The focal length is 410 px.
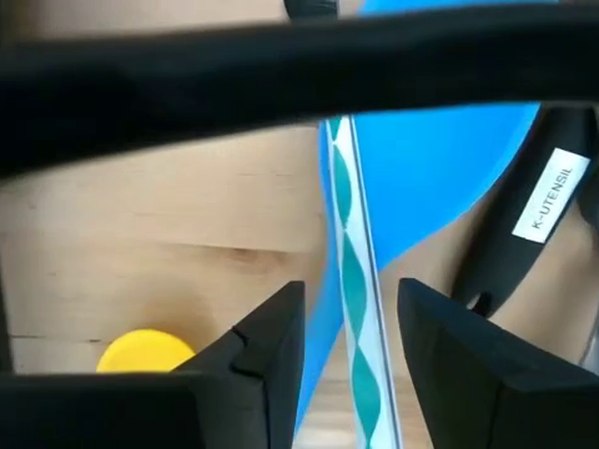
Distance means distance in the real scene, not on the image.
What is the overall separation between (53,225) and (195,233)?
0.05 metres

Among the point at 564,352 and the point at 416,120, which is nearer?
the point at 416,120

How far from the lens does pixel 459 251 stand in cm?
14.1

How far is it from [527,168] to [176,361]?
0.437 ft

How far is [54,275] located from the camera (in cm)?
14.5

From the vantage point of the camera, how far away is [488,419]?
0.199 feet

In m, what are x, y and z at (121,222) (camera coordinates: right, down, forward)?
(-0.060, -0.001, 0.140)

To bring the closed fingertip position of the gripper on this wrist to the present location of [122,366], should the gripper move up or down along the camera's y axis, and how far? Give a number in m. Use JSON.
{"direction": "down", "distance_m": 0.030}

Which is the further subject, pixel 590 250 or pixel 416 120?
pixel 590 250

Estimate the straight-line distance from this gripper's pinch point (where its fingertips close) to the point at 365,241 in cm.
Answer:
1.8

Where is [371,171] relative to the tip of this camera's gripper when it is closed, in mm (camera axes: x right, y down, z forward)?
(6, -35, 8)

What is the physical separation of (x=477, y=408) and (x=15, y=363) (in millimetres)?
165

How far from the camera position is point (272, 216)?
0.14 meters

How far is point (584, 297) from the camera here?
146 mm

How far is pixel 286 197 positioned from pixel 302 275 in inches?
1.14

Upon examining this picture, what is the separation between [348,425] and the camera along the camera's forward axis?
0.17 metres

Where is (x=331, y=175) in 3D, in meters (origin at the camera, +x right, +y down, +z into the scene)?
(0.009, -0.014, 0.117)

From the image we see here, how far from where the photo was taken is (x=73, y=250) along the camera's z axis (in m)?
0.14

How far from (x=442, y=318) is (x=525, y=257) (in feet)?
0.22

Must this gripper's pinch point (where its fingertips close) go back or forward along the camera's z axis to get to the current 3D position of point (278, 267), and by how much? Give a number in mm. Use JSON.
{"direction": "forward", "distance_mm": 36}

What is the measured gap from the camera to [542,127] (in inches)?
4.68

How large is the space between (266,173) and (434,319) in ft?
0.25

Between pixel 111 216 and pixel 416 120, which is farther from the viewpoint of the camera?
pixel 111 216

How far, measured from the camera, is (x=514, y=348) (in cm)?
6.5

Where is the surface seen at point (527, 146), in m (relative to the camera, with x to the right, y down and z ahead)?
(0.071, -0.024, 0.121)
